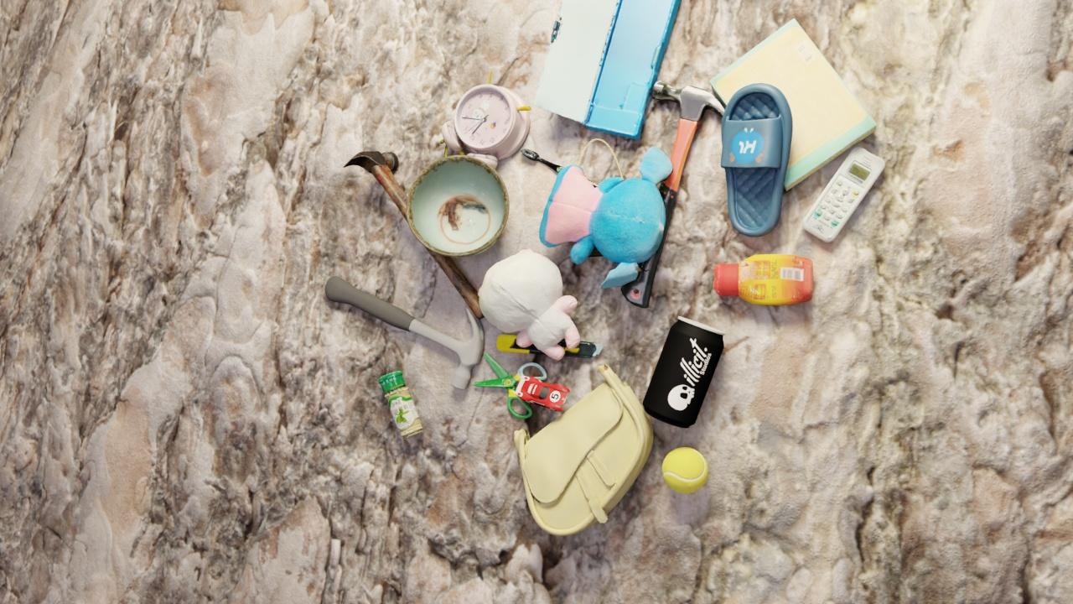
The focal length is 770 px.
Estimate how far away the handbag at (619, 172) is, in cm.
117.8
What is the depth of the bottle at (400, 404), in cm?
127.0
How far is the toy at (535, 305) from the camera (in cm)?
117.4
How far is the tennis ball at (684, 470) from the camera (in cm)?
110.9
